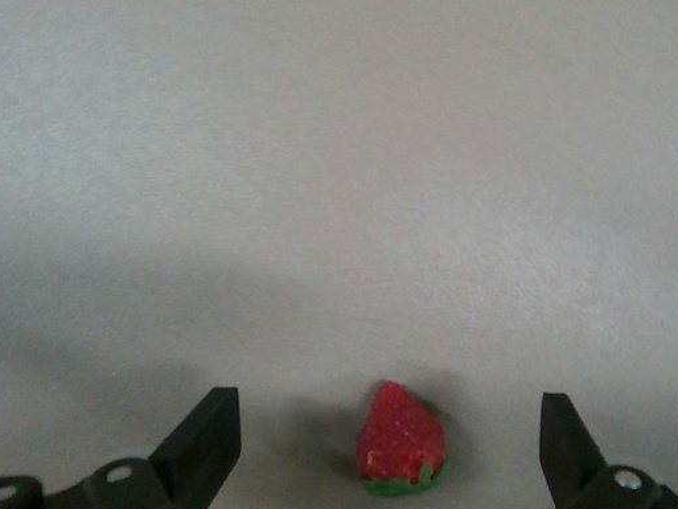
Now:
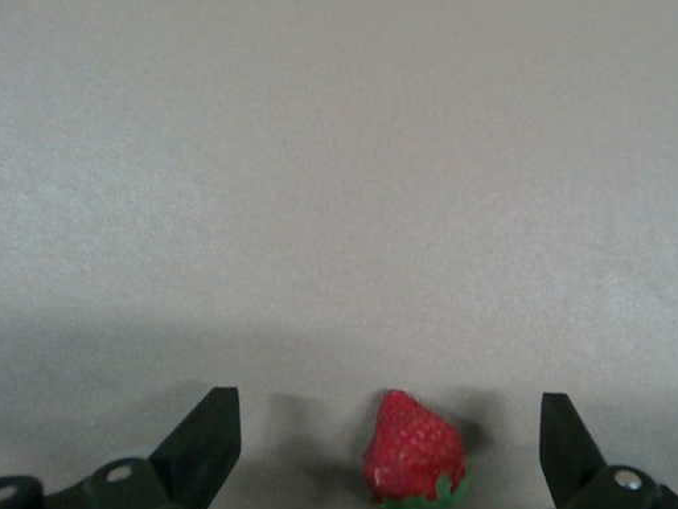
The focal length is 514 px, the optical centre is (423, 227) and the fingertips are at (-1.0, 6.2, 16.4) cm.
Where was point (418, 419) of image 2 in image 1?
[410, 412]
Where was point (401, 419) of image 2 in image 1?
[395, 410]
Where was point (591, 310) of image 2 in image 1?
[580, 314]
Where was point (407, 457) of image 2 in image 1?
[398, 445]
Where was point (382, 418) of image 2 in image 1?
[378, 406]
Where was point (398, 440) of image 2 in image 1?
[392, 429]
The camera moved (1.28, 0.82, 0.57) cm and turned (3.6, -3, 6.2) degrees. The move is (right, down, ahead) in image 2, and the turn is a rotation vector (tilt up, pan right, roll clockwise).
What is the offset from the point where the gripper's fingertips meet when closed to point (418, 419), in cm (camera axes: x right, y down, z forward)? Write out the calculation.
Same point in image 1: (410, 412)
Lens distortion: small
With the camera's turn undone = (410, 412) rotated by (-3.6, 3, -6.2) degrees = (459, 448)
Shift in x = 459 - 418 = 41 px
Pixels from centre = 459 - 423 = 36 px
Depth = (focal length · move right - pixels from centre · move ahead) / shift = (514 · 1.28 - 36 · 0.57) / 41 = (657.92 - 20.52) / 41 = 637.4 / 41 = 15.5 cm
Right of the camera = (x - centre x) · depth / focal length = (418 - 423) · 15.5 / 514 = -0.2 cm
Down from the camera = (y - centre y) · depth / focal length = (419 - 227) · 15.5 / 514 = 5.8 cm
From the fingertips = (right, down, depth) - fingertips = (-0.2, 5.8, 15.5) - (-1.0, 6.2, 16.4) = (0.8, -0.4, -0.9) cm
Between the fingers? yes
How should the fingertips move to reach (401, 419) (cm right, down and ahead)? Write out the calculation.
Same point in image 1: (395, 410)
Lens distortion: small
With the camera's turn undone = (395, 410) rotated by (-3.6, 3, -6.2) degrees = (444, 448)
Shift in x = 444 - 401 = 43 px
Pixels from centre = 444 - 423 = 21 px
Depth = (focal length · move right - pixels from centre · move ahead) / shift = (514 · 1.28 - 21 · 0.57) / 43 = (657.92 - 11.97) / 43 = 645.95 / 43 = 15.0 cm
Right of the camera = (x - centre x) · depth / focal length = (401 - 423) · 15.0 / 514 = -0.6 cm
Down from the camera = (y - centre y) · depth / focal length = (419 - 227) · 15.0 / 514 = 5.6 cm
From the fingertips = (right, down, depth) - fingertips = (-0.6, 5.6, 15.0) - (-1.0, 6.2, 16.4) = (0.4, -0.6, -1.4) cm
Between the fingers? yes
